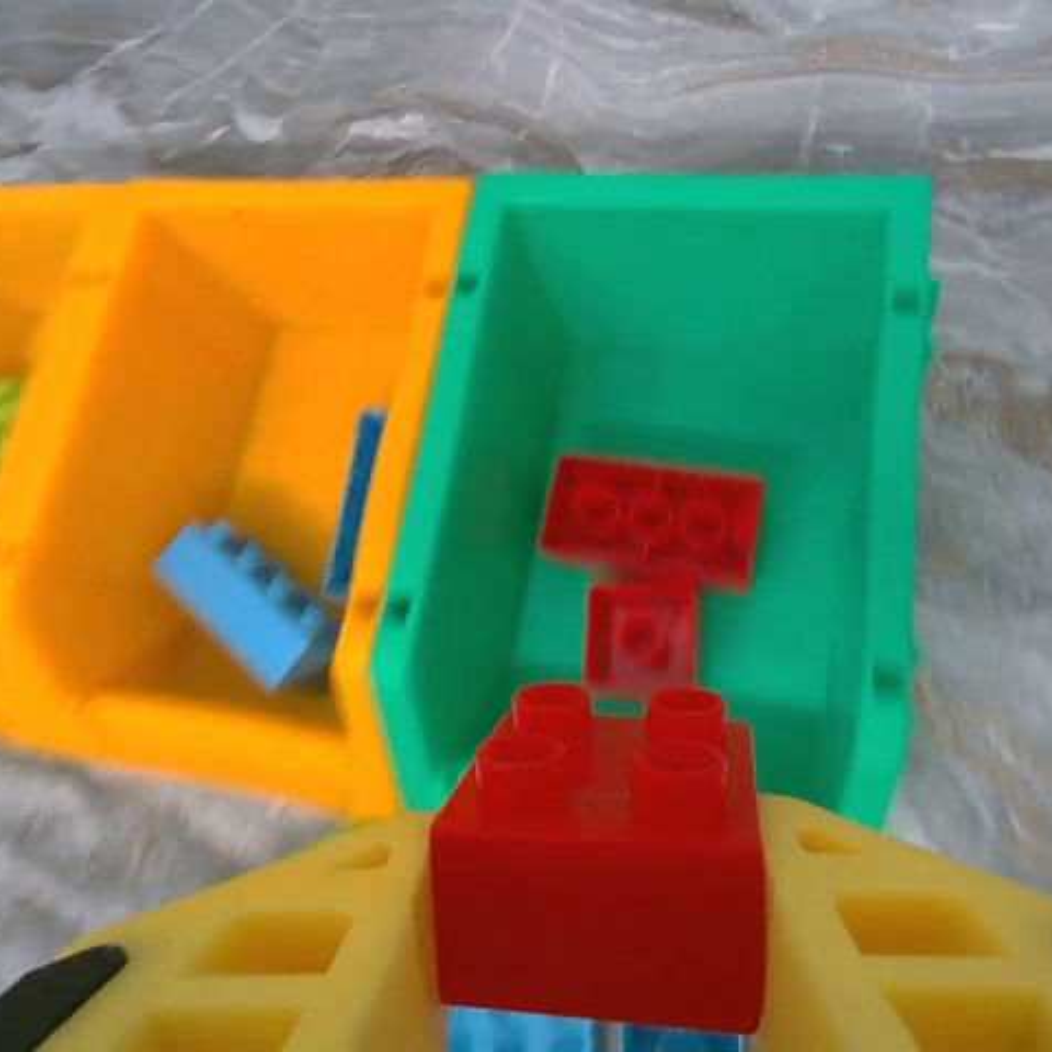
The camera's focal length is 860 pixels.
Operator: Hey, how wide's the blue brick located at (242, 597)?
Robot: 2.9 centimeters wide.
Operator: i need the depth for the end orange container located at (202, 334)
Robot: 29.5 centimeters or so.
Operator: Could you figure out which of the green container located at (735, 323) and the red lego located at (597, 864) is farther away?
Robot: The green container is farther.
